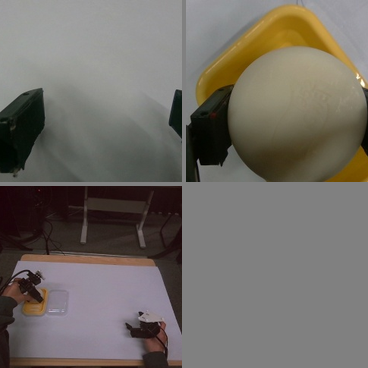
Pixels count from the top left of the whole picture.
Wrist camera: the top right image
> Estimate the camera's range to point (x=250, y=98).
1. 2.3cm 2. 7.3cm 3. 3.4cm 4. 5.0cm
2
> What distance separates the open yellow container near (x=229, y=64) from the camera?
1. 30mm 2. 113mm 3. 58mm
2
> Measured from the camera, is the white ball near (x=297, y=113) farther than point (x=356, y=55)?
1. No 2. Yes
1
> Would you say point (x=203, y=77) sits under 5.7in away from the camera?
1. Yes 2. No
1
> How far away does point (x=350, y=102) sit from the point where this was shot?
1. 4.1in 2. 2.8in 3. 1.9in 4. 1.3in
2
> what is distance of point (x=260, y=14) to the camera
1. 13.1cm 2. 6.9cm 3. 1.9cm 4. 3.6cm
1
